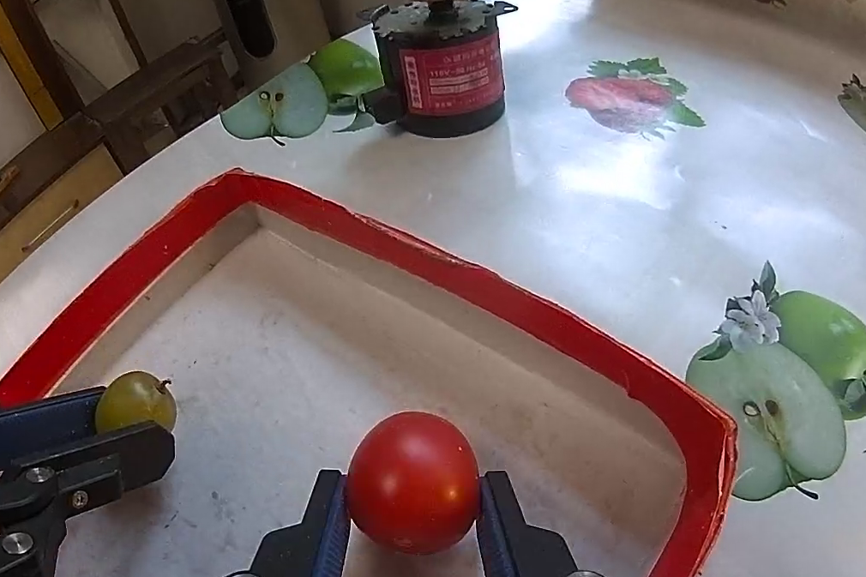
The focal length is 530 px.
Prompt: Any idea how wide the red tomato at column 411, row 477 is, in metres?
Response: Around 0.029 metres, I'd say.

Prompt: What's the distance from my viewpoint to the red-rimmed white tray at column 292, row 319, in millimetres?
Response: Depth: 184 millimetres.

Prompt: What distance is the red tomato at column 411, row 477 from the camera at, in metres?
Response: I'd say 0.110 metres.

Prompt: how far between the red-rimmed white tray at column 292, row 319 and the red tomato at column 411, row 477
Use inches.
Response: They're about 3.7 inches apart.

